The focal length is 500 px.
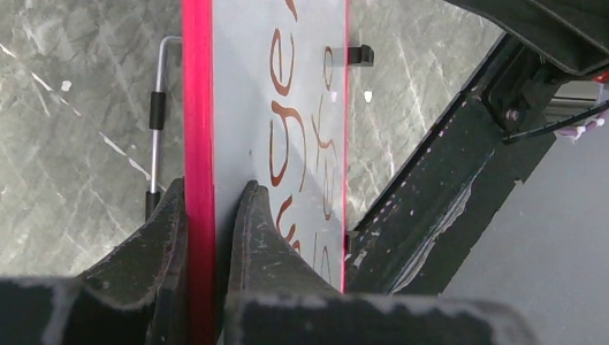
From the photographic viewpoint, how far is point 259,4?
149mm

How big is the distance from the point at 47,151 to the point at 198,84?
0.249 m

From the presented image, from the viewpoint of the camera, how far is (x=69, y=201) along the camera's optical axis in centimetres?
32.1

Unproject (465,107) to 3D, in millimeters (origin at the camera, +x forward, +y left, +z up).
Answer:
(489, -151, 63)

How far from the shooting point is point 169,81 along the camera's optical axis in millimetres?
343

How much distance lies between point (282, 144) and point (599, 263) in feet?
1.933

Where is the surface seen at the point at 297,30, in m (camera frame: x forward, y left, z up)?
(0.204, 0.003, 0.059)

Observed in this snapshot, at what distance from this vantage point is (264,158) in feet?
0.522

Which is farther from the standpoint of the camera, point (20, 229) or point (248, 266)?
point (20, 229)

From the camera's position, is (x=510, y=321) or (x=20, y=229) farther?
(x=20, y=229)

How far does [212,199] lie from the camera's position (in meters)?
0.112

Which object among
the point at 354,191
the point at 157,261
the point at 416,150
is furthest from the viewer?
the point at 416,150

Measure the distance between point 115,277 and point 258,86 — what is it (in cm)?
8.4

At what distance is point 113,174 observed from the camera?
333mm

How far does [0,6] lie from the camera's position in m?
0.279

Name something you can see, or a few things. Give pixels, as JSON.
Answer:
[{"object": "thin metal stand wire", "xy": [157, 107]}]

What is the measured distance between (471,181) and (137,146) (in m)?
0.326

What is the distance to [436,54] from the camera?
0.464 meters
